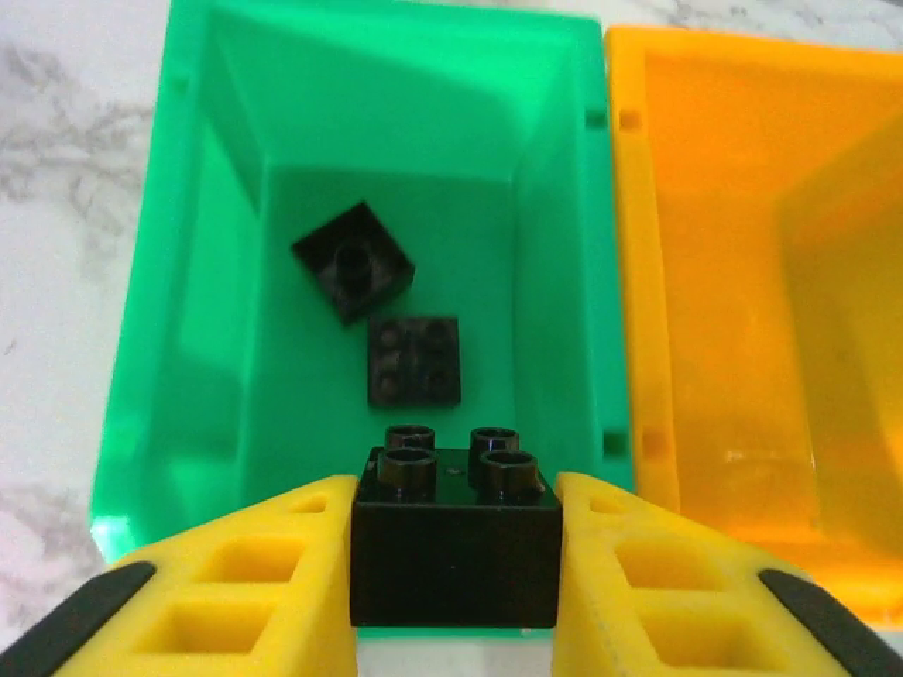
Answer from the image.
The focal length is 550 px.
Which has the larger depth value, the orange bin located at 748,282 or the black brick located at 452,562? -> I'd go with the orange bin.
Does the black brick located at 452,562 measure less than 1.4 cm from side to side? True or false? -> False
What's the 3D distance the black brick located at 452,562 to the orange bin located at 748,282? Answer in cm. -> About 20.6 cm apart.
